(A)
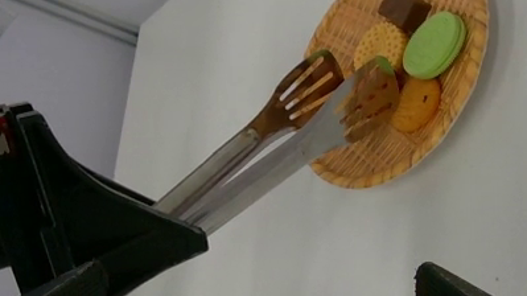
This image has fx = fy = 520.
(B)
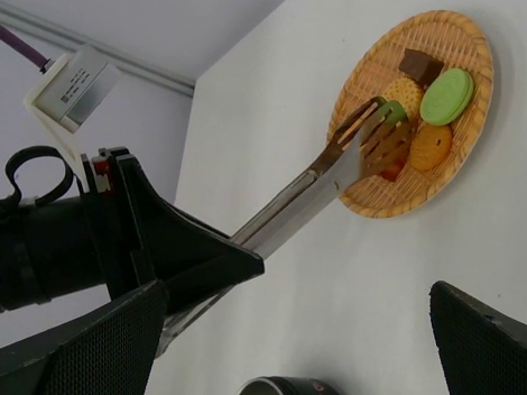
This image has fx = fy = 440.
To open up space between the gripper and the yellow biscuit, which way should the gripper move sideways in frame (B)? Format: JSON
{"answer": "left"}

